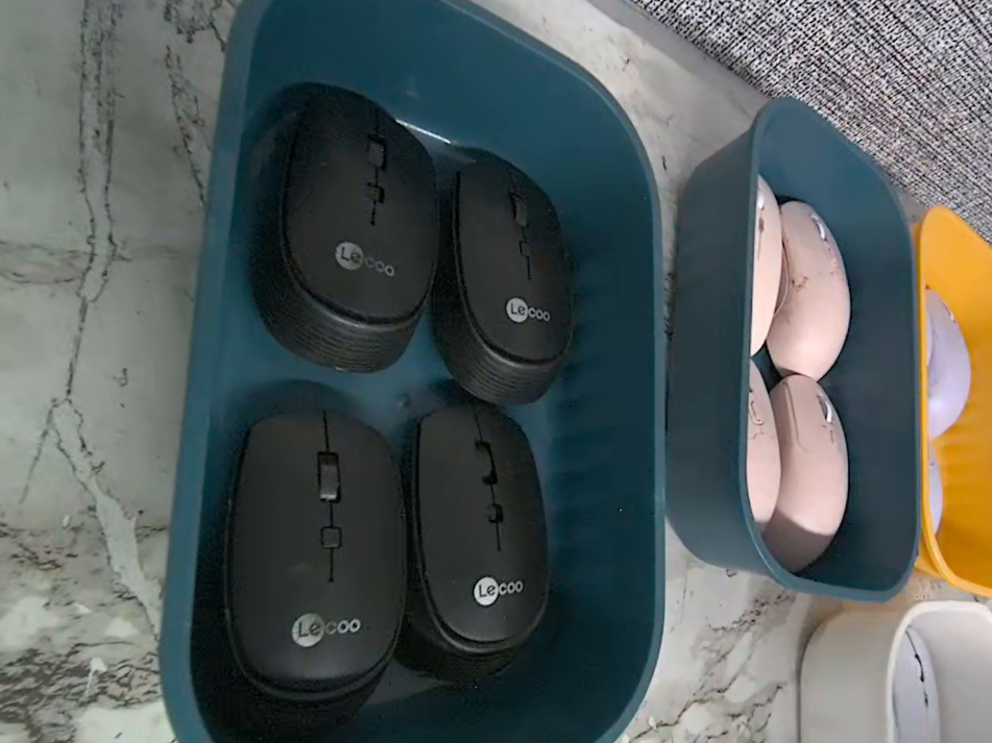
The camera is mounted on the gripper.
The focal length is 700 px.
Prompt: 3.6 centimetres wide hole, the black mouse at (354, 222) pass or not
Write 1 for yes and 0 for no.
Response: 0

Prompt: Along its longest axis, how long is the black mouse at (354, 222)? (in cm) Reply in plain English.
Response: It measures roughly 9.4 centimetres.

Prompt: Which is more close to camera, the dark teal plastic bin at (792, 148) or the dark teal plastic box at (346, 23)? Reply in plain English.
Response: Closer: the dark teal plastic box

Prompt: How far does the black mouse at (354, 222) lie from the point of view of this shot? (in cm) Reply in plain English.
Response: It's about 24.5 centimetres away.

